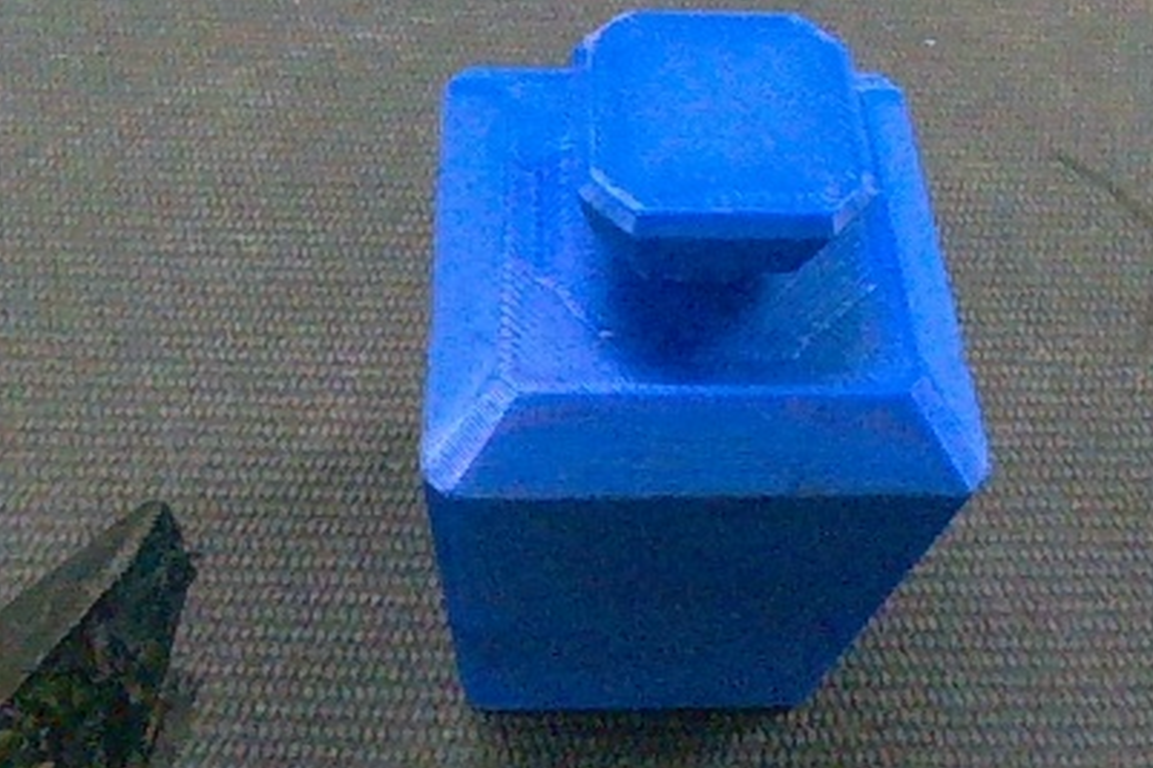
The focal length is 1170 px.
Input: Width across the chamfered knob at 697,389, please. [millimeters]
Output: It's about 43 millimeters across.
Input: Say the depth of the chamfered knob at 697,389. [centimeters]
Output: Around 9.0 centimeters.
